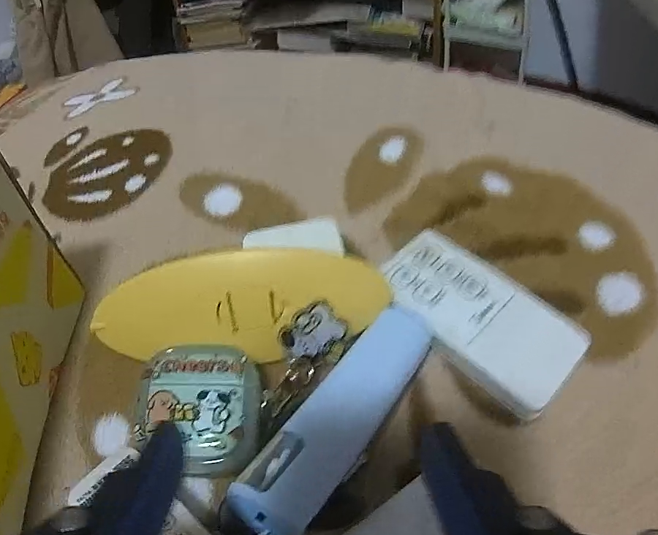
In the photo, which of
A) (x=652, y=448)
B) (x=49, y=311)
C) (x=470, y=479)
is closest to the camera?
(x=470, y=479)

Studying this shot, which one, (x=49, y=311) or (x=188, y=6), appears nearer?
(x=49, y=311)

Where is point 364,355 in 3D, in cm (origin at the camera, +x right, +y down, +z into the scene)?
(1.4, 3.4, 17.4)

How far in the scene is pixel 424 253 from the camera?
0.228 metres

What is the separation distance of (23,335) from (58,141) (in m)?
0.278

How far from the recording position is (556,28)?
1028 mm

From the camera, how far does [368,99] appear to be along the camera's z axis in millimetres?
368

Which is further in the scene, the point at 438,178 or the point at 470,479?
the point at 438,178

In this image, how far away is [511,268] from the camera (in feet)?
0.748

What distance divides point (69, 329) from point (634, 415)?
0.291 m

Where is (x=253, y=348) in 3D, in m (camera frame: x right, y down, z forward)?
(-0.035, 0.037, 0.204)

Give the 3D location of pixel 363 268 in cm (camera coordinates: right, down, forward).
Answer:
(1.6, 0.0, 20.5)

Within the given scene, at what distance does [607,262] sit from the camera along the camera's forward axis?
226 mm

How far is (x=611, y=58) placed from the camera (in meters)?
1.016

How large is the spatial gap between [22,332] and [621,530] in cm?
28.1

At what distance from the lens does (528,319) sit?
0.192 meters

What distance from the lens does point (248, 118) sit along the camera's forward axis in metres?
0.357

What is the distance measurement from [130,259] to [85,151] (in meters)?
0.163

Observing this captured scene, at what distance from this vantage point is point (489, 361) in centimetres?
18.3

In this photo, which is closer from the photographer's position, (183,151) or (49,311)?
(49,311)

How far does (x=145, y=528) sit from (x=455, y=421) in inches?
5.61

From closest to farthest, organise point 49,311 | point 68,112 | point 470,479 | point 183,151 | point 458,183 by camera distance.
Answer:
point 470,479 < point 49,311 < point 458,183 < point 183,151 < point 68,112
